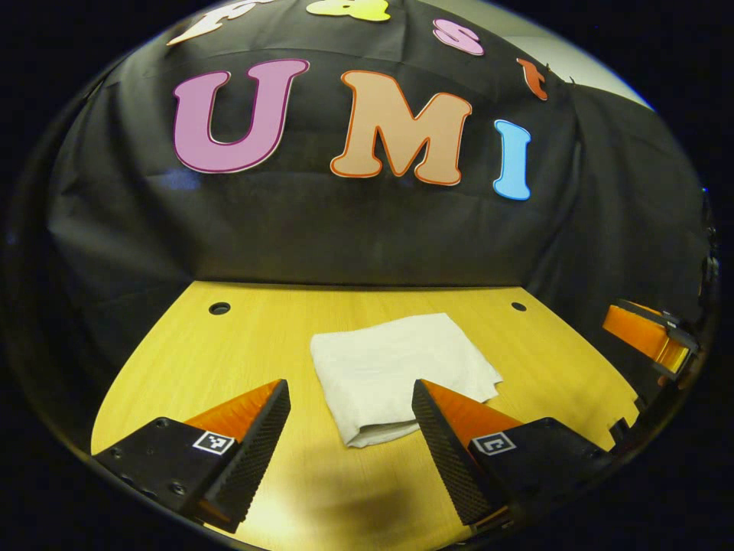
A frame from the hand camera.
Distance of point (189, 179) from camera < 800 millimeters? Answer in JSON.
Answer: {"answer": true}
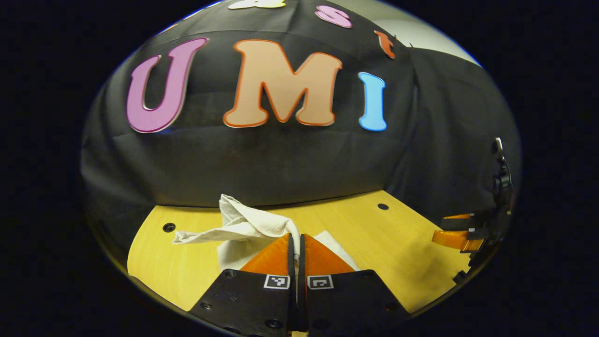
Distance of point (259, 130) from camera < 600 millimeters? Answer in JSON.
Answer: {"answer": true}
